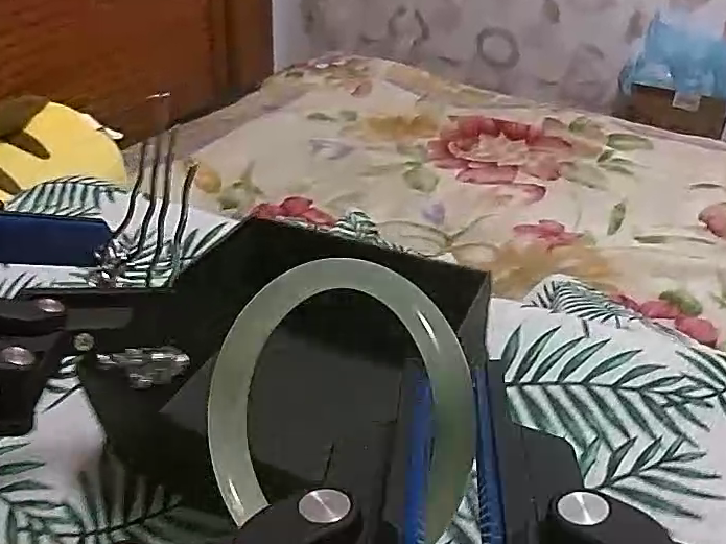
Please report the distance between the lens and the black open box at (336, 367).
0.300 m

